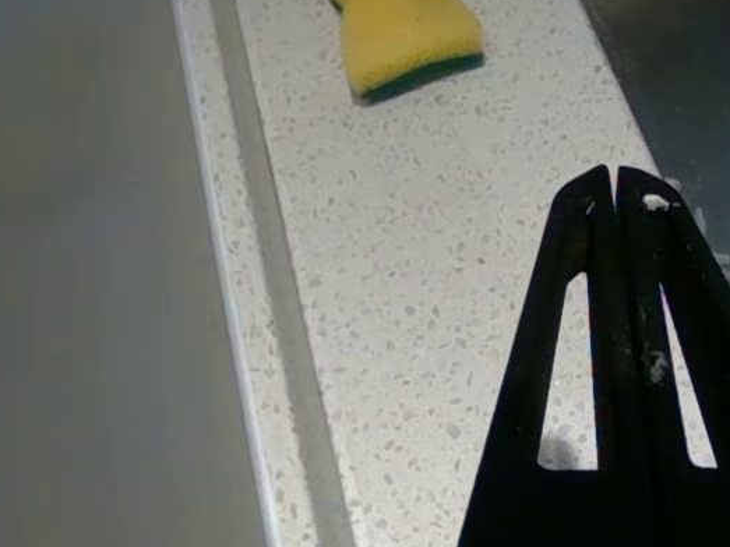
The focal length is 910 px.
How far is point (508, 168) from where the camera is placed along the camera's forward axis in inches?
14.58

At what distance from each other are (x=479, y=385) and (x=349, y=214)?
3.69 inches

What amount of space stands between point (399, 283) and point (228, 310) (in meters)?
0.07

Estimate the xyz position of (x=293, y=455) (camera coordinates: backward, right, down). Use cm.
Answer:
(-30.3, -2.1, 5.8)

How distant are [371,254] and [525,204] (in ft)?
0.21

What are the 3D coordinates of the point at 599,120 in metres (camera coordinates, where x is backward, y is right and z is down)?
(-0.368, 0.099, -0.064)

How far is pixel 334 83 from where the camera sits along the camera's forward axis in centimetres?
41.4

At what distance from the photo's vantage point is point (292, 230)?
387 millimetres

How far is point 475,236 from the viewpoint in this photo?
1.187 ft

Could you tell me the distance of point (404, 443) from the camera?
13.25 inches

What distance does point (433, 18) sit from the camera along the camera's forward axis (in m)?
0.39

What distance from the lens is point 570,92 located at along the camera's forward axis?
0.38 m

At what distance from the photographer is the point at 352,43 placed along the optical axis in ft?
1.30

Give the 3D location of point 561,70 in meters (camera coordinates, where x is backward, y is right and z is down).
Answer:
(-0.384, 0.086, -0.089)

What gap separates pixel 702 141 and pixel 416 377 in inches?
12.02

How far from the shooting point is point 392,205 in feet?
1.24
